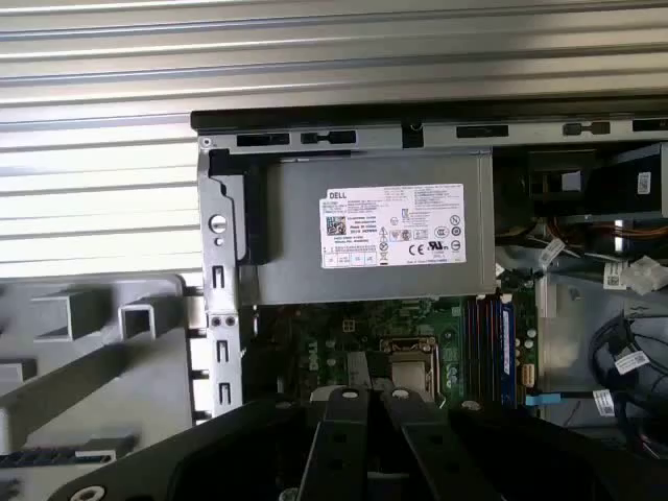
* **sensor-to-processor at (406, 365) distance:** 36.7 cm.
* **the point at (121, 449) depth value:** 37.0 cm.
* **the point at (57, 483) range from camera:** 38.0 cm.
* **range to the point at (455, 63):** 36.5 cm.
